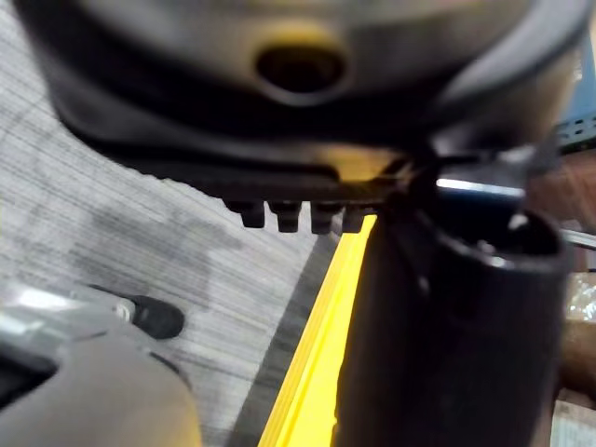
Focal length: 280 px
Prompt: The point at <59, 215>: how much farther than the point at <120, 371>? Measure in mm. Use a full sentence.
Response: From the camera, the point at <59, 215> is more distant than the point at <120, 371> by 391mm.

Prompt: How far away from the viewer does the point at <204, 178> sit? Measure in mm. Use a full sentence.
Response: Seen from the camera, the point at <204, 178> lies at a depth of 57mm.

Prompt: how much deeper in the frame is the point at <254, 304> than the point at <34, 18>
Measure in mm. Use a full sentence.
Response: Depth-wise, the point at <254, 304> exceeds the point at <34, 18> by 605mm.

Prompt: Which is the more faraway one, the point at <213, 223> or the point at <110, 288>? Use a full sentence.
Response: Of the point at <213, 223> and the point at <110, 288>, the one sitting further away is the point at <213, 223>.

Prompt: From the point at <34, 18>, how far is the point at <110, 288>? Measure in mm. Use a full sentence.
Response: The distance from the point at <34, 18> to the point at <110, 288> is 572mm.

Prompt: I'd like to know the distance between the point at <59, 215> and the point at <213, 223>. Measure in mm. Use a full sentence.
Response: distance from the point at <59, 215> to the point at <213, 223> is roughly 257mm

